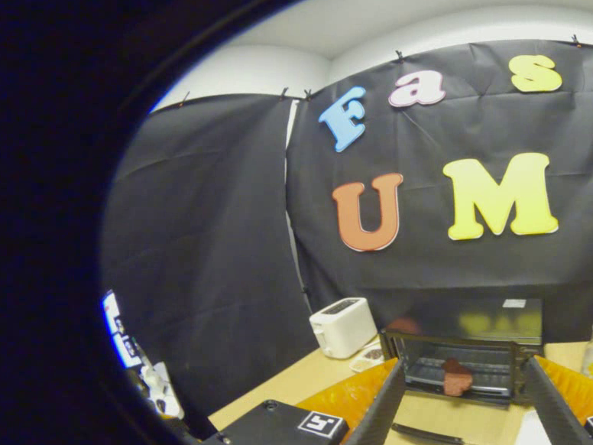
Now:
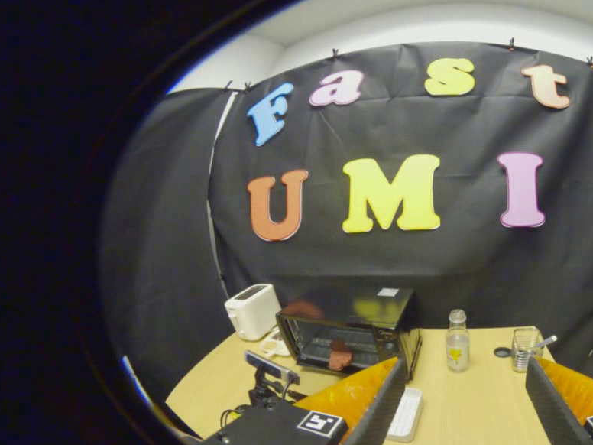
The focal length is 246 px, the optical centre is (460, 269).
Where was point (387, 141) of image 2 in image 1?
[487, 140]
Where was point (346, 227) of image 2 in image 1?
[453, 234]
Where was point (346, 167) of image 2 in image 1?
[446, 169]
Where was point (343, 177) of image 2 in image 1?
[444, 179]
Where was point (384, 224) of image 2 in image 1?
[496, 229]
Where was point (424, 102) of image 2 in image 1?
[517, 99]
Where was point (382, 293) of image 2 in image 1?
[508, 305]
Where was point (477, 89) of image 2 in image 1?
[566, 85]
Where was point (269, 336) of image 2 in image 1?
[361, 353]
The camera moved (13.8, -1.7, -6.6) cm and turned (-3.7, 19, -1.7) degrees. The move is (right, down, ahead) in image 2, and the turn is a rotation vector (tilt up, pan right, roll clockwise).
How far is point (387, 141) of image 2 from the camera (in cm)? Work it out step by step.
In image 1: (487, 140)
Lens distortion: too large to triangulate
Estimated depth: about 74.7 cm
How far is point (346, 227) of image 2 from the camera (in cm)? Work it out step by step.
In image 1: (453, 234)
Lens distortion: too large to triangulate
Estimated depth: about 82.1 cm
